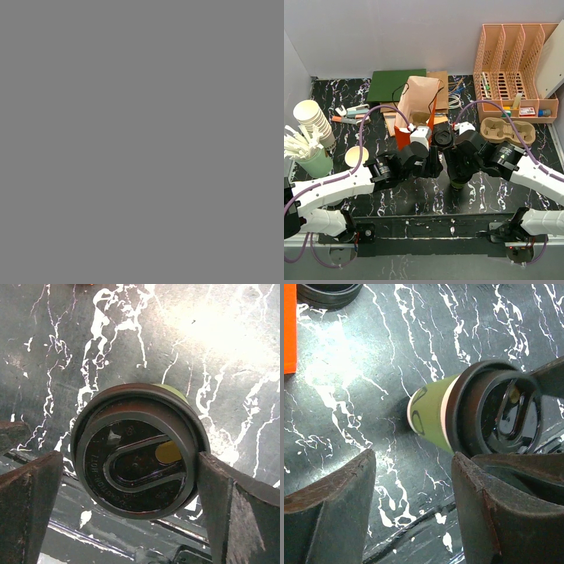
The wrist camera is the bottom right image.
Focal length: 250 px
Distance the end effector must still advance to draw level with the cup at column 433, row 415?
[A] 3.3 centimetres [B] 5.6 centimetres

B

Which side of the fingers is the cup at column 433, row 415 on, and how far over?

right by 1.6 centimetres

